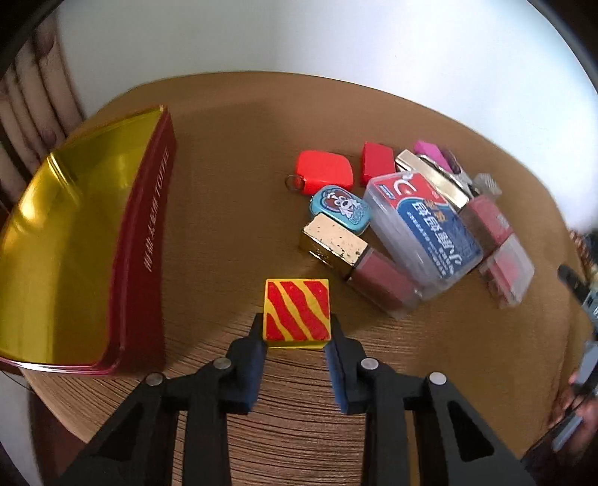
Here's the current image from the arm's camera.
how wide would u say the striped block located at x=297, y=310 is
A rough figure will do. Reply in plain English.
The span of the striped block located at x=297, y=310 from edge to edge is 3 cm.
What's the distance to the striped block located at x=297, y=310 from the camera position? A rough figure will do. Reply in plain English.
In this image, the depth of the striped block located at x=297, y=310 is roughly 10 cm.
